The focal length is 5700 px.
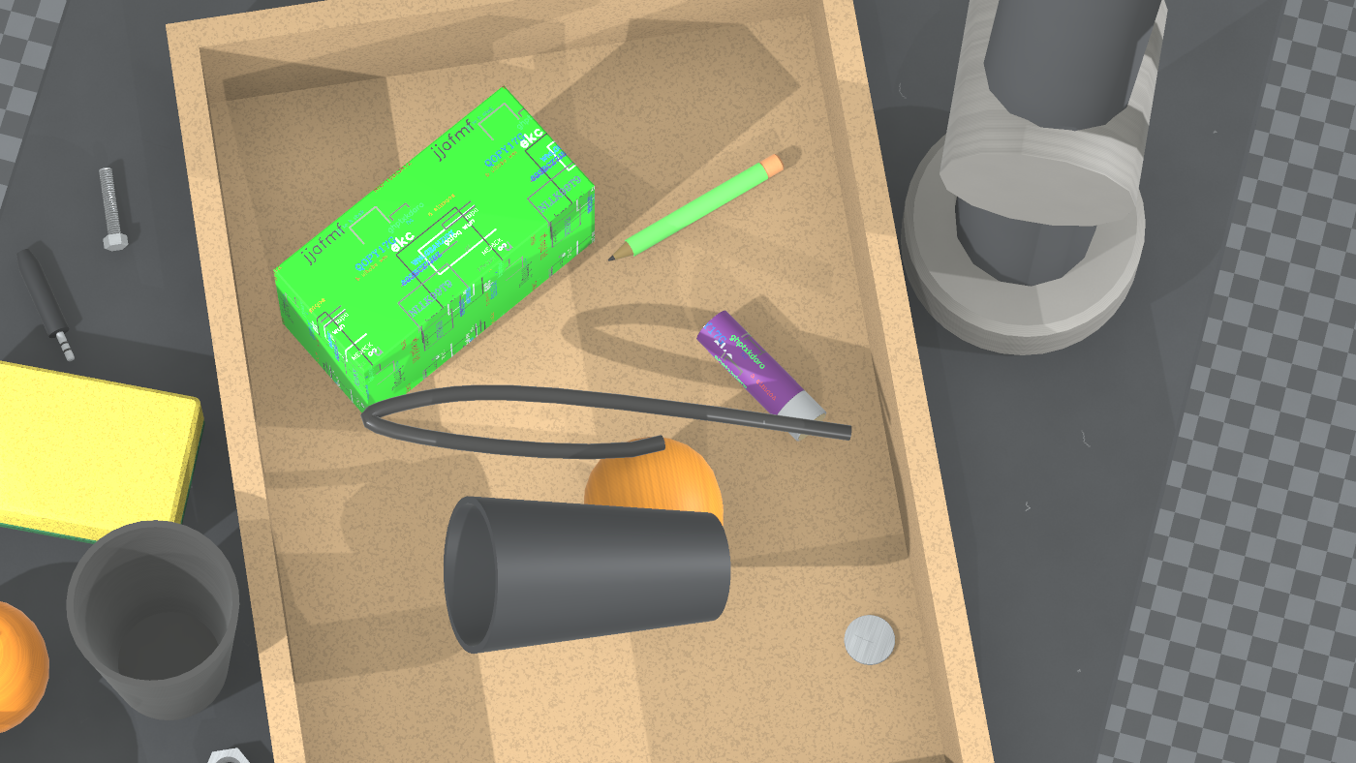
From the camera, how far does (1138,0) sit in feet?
7.177

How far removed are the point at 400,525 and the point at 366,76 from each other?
209 mm

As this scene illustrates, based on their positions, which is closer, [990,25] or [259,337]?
[990,25]

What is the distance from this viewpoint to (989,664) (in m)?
2.499

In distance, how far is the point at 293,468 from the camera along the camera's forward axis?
2518mm

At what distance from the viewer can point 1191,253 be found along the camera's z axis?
2.557 metres

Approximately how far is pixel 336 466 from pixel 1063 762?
1.134 feet

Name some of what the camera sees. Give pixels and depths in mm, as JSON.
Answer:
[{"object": "cup", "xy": [156, 616], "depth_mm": 2496}, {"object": "pen", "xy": [699, 207], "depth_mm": 2548}]

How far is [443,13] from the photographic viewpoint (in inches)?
98.73

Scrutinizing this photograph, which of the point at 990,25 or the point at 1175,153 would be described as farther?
the point at 1175,153

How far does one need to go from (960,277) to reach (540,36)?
219mm

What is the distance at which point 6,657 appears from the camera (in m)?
2.439

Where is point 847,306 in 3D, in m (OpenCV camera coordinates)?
(0.075, -0.033, 2.544)

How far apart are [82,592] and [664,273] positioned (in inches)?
12.33

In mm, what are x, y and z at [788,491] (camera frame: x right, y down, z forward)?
(49, 49, 2518)

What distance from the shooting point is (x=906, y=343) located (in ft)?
8.082

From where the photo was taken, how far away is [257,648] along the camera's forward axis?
2.497 meters
